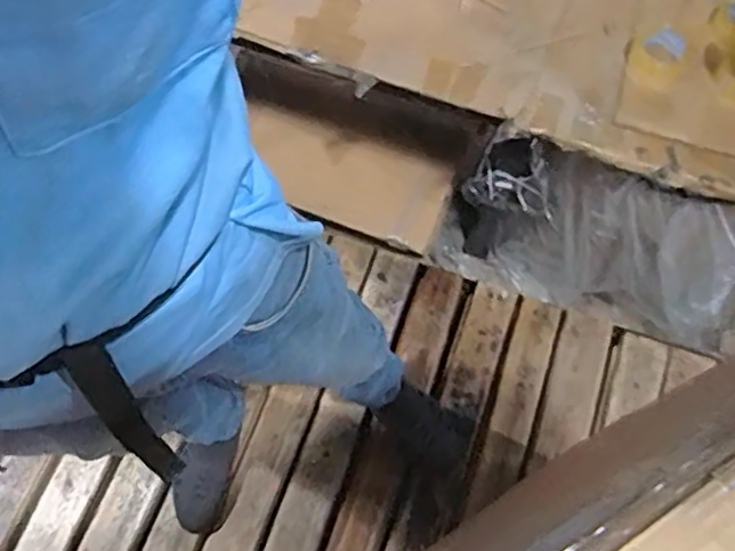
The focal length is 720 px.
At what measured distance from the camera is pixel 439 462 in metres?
1.285

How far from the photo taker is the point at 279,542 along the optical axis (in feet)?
4.066

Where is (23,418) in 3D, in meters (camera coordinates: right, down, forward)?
(-0.218, 0.091, 0.457)

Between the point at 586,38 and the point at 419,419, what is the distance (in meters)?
0.819

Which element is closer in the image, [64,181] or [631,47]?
[64,181]

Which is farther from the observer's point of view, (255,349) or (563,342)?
(563,342)

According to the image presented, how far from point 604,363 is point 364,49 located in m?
0.769

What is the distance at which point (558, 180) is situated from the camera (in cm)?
157.4

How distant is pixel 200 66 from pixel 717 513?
0.271 meters

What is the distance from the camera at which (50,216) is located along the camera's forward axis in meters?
0.309

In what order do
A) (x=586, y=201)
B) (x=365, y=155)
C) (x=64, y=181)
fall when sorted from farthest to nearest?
1. (x=365, y=155)
2. (x=586, y=201)
3. (x=64, y=181)

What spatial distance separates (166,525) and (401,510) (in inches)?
16.01

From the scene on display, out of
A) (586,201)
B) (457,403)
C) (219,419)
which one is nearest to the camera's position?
(219,419)

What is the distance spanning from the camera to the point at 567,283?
1.912 m

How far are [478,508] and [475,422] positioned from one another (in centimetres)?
15.0

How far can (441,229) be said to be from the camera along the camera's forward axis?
6.623 feet

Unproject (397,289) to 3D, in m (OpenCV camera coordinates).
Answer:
(0.061, 0.028, 1.437)

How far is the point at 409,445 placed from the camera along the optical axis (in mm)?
1291

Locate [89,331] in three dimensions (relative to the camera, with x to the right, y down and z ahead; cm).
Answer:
(-14.7, 3.0, 38.0)

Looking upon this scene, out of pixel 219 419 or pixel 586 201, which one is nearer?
pixel 219 419

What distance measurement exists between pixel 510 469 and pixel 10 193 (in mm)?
1158

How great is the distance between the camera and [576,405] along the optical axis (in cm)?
131.0

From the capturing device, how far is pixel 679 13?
145.2 cm
